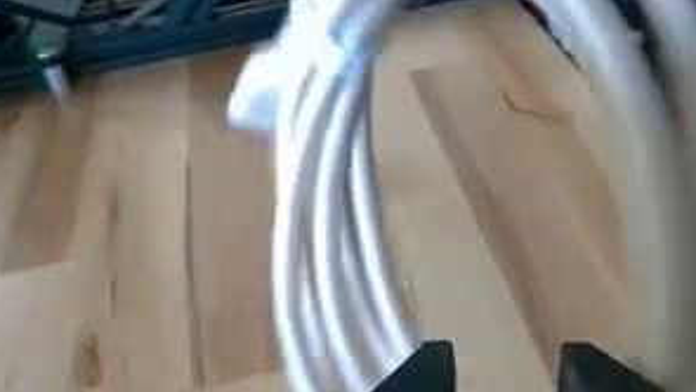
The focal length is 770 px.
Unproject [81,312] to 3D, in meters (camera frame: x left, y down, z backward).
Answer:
(0.113, 0.051, -0.339)

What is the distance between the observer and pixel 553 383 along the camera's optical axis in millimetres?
258

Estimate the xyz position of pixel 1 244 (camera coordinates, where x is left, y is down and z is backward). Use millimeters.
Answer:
(167, 25, -393)

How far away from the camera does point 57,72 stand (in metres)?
0.518

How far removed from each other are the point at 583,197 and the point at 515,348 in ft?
0.319

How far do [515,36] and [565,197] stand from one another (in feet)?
0.570

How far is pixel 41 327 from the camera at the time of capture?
337 millimetres

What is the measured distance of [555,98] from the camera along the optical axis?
1.359ft

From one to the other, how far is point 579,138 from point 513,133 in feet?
0.112

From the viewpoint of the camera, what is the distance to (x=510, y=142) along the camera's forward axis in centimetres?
38.7

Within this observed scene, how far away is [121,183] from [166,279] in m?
0.095

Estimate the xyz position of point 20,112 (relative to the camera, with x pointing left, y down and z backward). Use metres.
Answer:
(0.202, -0.051, -0.511)

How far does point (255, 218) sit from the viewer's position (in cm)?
37.4

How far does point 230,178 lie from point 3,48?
222 millimetres

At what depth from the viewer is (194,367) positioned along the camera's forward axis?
0.299 meters

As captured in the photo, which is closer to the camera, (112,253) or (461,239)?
(461,239)

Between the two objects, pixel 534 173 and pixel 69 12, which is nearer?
pixel 534 173

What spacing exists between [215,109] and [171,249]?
0.129m

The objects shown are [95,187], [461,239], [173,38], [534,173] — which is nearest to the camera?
[461,239]

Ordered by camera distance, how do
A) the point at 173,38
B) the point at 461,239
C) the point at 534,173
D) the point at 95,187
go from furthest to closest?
the point at 173,38, the point at 95,187, the point at 534,173, the point at 461,239

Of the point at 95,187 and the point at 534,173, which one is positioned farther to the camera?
the point at 95,187

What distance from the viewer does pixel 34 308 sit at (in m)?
0.348

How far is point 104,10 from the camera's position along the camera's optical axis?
1.853 feet
